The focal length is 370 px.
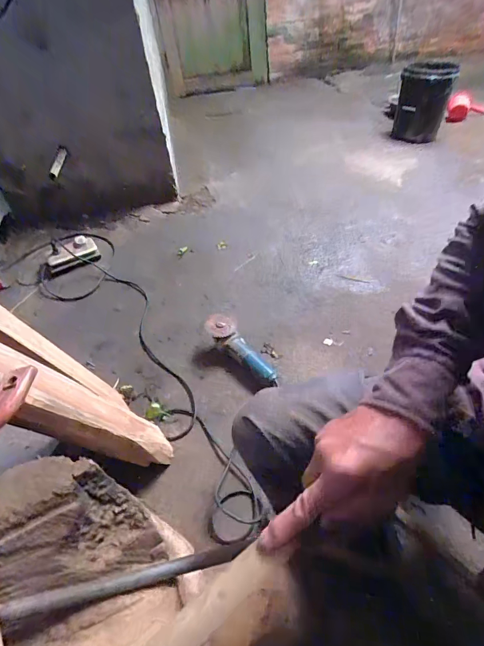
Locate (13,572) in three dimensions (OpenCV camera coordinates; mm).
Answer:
(-296, 324, 482)

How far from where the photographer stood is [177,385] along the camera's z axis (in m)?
1.084

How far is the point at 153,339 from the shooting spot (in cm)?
121.8

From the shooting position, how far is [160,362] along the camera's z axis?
1.156 metres

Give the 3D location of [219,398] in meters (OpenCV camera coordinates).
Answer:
(-0.064, 0.214, 1.056)

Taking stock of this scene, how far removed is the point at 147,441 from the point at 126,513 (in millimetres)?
285

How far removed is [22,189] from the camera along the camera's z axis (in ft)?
4.956

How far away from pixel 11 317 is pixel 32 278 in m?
0.774

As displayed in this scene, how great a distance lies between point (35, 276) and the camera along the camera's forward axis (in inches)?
56.36

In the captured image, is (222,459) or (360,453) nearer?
(360,453)

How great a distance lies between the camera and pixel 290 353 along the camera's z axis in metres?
1.141

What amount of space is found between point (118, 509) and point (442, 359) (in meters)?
0.471

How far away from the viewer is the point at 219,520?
2.626 ft

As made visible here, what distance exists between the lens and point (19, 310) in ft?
4.679

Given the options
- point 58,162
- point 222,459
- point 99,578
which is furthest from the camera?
point 58,162

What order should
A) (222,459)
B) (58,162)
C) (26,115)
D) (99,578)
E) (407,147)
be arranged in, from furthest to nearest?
(407,147)
(58,162)
(26,115)
(222,459)
(99,578)

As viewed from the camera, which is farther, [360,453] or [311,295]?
[311,295]

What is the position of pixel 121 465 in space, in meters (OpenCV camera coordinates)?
(-0.276, 0.325, 0.848)

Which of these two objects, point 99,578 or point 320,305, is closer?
point 99,578

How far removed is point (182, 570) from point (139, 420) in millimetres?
430

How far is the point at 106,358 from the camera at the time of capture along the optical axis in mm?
1188

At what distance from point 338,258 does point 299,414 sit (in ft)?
3.673

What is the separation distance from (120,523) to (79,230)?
1.406 m
